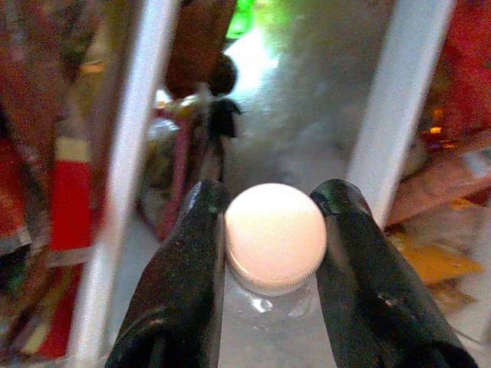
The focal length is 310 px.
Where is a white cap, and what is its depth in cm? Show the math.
Pixel: (275, 225)
Opposite edges: (273, 183), (279, 295)
Size in the image = sqrt((279 - 273)**2 + (295 - 183)**2) = 112 px
Physical size ~ 2.9 cm
Depth = focal length * physical size / size in the image = 310 * 2.9 / 112 = 8.0 cm
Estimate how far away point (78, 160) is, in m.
0.108
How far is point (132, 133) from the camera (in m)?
0.121
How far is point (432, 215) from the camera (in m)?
0.329
